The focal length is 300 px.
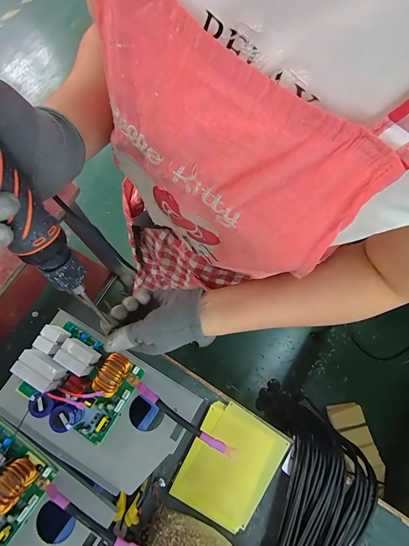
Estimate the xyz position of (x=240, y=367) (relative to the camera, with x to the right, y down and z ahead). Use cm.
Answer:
(15.8, 41.3, 130.5)

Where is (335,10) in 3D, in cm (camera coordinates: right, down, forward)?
(5.9, -11.8, 13.4)

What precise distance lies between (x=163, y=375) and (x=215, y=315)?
19.8 centimetres

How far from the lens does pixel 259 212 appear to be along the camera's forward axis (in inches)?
8.18

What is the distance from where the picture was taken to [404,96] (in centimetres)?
14.0

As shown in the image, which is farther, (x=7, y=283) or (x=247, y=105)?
(x=7, y=283)

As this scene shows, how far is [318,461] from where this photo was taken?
52.0 centimetres

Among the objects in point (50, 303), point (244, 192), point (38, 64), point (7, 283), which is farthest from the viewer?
point (38, 64)

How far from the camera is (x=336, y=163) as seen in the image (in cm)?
16.7

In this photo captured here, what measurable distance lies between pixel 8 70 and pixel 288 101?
2.137 metres

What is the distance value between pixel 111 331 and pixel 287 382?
1.067 m

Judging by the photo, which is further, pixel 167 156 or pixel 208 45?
pixel 167 156

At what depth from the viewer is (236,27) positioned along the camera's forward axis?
6.35 inches

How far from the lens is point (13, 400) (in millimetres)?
458

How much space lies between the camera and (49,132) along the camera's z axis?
21.7cm

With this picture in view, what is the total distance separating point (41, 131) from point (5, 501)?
0.438 metres

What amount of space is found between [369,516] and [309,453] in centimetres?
12.4

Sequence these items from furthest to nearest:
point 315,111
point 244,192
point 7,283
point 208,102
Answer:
point 7,283, point 244,192, point 208,102, point 315,111

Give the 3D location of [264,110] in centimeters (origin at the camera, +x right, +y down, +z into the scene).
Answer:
(3.4, -9.1, 16.6)

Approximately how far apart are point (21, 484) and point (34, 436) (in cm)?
5.8

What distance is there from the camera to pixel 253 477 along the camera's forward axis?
0.511 meters

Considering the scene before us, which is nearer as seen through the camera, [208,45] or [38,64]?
[208,45]

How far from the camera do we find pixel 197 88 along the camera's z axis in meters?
0.176
